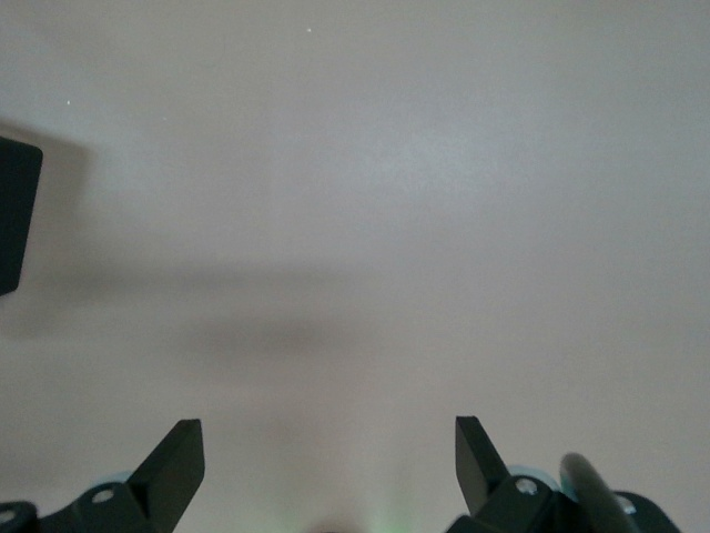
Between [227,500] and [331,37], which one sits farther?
[227,500]

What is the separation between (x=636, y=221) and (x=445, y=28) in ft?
1.299

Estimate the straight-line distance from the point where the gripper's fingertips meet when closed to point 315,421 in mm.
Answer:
555

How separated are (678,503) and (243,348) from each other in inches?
29.66

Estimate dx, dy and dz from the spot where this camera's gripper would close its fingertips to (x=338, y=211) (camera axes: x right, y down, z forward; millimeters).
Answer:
(-17, -143, 470)

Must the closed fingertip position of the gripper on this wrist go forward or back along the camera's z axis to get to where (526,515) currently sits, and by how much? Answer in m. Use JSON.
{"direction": "back", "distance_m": 0.067}

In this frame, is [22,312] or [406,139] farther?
[22,312]

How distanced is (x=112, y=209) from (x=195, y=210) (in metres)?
0.125

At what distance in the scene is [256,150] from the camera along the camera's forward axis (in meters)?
0.621

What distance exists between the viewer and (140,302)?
0.657 metres

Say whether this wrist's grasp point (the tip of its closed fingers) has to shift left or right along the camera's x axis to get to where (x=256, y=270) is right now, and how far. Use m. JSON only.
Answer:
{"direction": "left", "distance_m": 0.141}

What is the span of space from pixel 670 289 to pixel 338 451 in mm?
573

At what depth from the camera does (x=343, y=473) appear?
699 millimetres

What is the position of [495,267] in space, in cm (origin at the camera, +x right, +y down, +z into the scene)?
(20.7, -0.2, 64.5)

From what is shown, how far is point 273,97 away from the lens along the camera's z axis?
2.000ft

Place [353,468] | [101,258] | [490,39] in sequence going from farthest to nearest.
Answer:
1. [353,468]
2. [101,258]
3. [490,39]

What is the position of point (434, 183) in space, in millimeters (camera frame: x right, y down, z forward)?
(112, -123, 627)

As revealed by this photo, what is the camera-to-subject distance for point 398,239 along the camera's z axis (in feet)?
2.097

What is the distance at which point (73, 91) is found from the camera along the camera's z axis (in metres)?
0.610

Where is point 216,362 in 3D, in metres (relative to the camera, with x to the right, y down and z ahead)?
(-0.221, 0.148, 0.670)

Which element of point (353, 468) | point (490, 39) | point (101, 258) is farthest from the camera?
point (353, 468)

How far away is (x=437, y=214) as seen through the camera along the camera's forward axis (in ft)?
2.078

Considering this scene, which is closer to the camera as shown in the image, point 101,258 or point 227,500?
point 101,258

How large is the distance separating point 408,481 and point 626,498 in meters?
0.672

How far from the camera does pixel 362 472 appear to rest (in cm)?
69.8

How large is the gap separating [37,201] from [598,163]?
0.830 metres

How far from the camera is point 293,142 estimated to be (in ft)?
2.031
